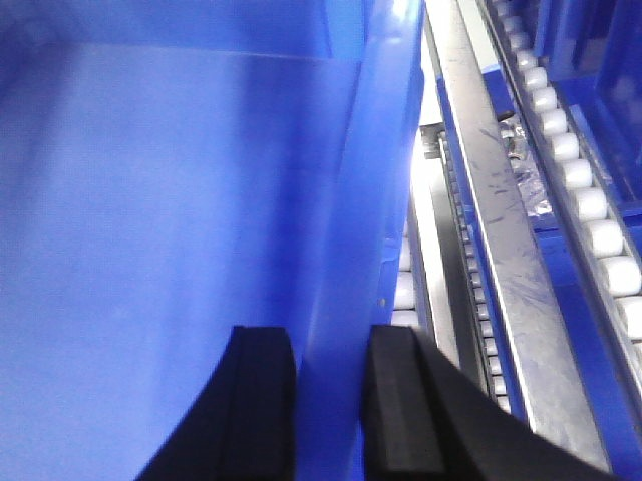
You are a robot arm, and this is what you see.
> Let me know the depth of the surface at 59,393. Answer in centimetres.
Looks like 27.4cm.
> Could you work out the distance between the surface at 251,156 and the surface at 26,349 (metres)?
It's about 0.173m.
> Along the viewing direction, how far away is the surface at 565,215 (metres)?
That's 0.424m.
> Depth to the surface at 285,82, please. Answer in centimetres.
That's 34.6cm.
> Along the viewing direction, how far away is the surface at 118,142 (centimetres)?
About 33.8cm.
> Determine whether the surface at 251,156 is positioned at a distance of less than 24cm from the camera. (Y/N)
N.
